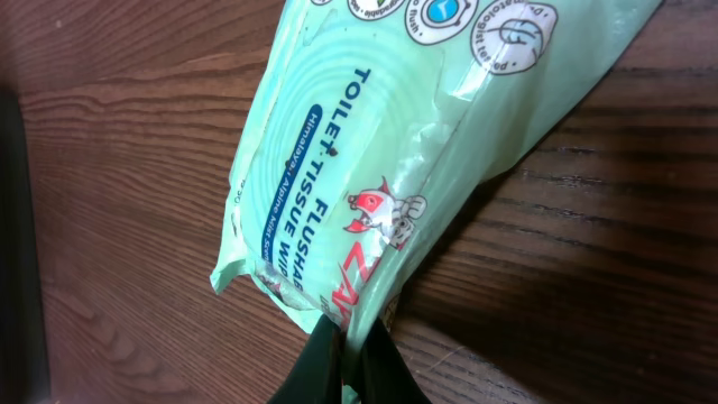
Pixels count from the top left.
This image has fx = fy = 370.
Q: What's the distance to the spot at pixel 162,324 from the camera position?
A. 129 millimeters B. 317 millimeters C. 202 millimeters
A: C
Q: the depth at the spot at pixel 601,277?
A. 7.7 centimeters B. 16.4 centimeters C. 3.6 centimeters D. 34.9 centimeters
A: A
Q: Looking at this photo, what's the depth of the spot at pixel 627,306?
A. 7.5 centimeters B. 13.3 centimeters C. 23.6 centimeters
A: A
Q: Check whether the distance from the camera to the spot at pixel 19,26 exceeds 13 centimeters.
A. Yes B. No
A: A
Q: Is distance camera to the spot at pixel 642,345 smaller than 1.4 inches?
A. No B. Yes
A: A
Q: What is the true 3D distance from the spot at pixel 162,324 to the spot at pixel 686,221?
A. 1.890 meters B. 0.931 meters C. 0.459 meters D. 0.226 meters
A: D
